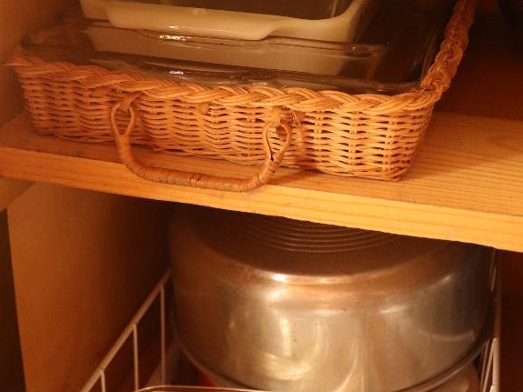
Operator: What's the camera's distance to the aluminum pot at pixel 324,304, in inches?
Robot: approximately 36.4 inches
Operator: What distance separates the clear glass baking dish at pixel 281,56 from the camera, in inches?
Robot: approximately 33.7 inches
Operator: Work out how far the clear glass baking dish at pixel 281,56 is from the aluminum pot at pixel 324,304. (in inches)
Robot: approximately 7.7 inches
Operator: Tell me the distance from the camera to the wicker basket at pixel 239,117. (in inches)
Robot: approximately 32.2 inches
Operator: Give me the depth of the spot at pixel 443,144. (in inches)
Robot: approximately 33.9 inches
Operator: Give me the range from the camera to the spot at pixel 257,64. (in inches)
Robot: approximately 33.9 inches
